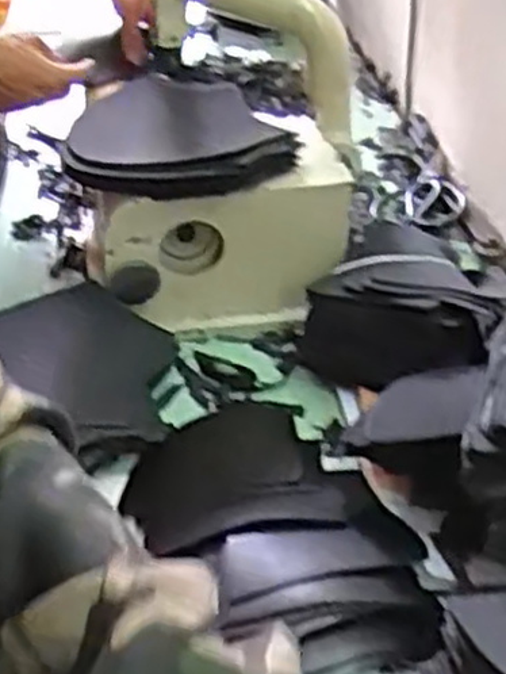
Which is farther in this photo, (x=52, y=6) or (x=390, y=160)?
(x=52, y=6)

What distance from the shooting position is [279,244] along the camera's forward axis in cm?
84.8

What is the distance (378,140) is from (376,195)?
0.447ft

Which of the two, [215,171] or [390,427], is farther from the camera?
[215,171]

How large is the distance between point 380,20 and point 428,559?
0.918 metres

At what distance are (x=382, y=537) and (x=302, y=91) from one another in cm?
50.0

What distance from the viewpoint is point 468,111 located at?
1176mm

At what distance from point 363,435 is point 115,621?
38.9 cm

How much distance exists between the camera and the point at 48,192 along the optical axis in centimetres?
107.5

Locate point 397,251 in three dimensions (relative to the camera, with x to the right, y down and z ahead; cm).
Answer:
(12.3, -7.5, 83.2)

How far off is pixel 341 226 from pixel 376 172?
1.125 feet

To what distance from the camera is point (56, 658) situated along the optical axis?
0.321 m

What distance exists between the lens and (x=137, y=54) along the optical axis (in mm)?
1002

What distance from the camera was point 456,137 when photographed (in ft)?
3.960

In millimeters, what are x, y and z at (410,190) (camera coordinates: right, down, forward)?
(181, -171, 1111)

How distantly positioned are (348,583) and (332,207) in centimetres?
34.6

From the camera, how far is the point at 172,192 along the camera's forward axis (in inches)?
30.66

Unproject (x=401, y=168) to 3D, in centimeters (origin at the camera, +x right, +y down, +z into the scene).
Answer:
(17.7, -20.4, 115.6)

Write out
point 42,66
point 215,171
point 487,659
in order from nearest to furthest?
point 487,659, point 215,171, point 42,66

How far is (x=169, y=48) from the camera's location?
0.964 m

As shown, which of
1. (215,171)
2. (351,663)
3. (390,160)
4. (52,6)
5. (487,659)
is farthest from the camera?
(52,6)

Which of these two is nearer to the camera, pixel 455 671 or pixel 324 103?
pixel 455 671

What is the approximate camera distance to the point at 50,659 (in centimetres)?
32.3
